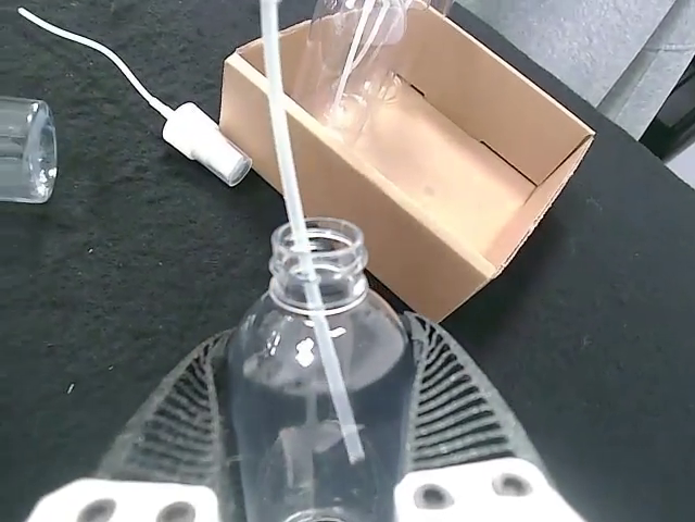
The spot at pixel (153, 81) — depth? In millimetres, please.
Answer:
264mm
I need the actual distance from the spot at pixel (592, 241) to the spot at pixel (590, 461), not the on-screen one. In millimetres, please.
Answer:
133mm
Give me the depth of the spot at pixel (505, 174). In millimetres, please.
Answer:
311mm
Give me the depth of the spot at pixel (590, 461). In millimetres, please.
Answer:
226mm
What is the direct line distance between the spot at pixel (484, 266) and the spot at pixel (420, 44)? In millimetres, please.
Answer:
177mm
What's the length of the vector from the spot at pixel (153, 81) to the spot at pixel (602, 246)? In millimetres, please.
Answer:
276mm
